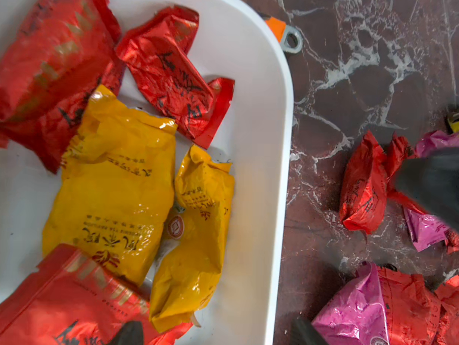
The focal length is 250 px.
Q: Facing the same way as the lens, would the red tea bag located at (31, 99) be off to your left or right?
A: Left.
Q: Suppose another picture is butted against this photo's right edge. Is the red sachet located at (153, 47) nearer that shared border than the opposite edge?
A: No.
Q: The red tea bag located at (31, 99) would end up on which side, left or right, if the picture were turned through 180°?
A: Right.
